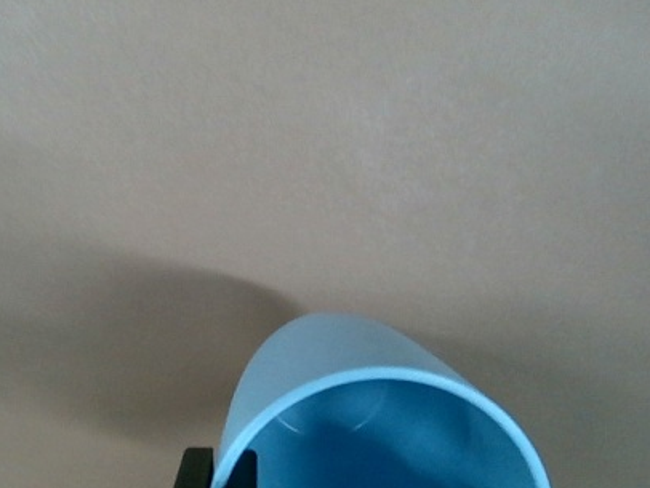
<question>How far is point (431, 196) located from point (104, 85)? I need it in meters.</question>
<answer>Approx. 0.147 m</answer>
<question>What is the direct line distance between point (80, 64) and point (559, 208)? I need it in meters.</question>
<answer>Approx. 0.216 m</answer>
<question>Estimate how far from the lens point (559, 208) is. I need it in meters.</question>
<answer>Approx. 0.291 m</answer>
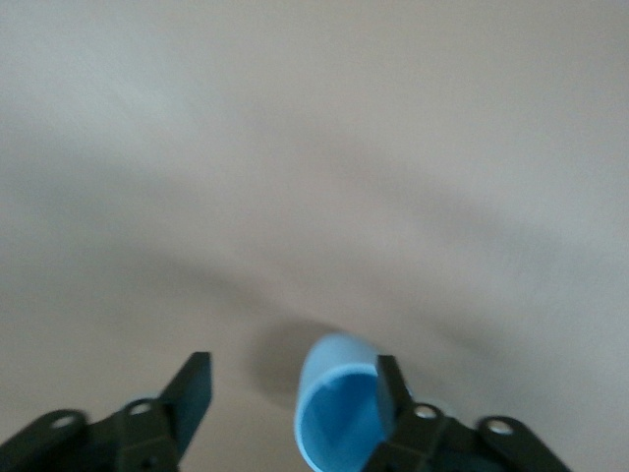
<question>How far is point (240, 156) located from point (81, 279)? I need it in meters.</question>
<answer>Approx. 0.170 m</answer>
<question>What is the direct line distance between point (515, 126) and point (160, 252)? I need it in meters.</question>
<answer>Approx. 0.322 m</answer>
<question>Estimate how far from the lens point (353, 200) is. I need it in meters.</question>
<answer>Approx. 0.325 m</answer>
